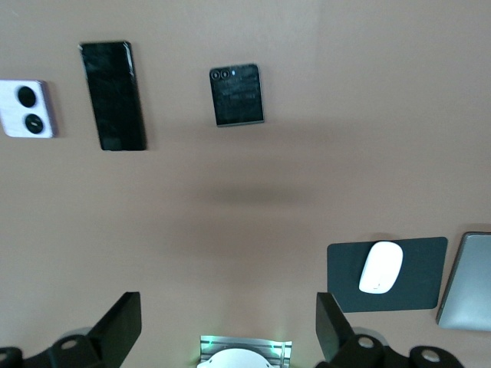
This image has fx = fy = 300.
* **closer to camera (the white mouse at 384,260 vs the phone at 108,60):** The phone.
